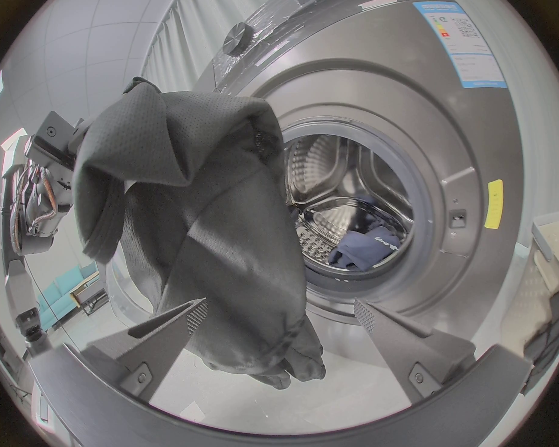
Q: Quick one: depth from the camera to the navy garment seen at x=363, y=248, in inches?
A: 14.0 inches
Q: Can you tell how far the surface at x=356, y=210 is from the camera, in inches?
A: 20.6 inches
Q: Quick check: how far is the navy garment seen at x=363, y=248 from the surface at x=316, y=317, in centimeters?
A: 21.2 centimeters
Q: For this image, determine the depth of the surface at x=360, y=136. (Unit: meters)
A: 0.151 meters
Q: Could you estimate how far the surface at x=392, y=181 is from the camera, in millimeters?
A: 384 millimeters
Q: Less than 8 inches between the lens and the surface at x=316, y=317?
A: No
